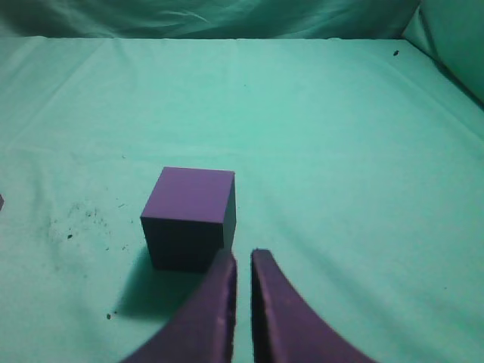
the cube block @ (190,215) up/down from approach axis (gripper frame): 6 centimetres down
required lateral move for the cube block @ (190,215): Left
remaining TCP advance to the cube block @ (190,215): 11 centimetres
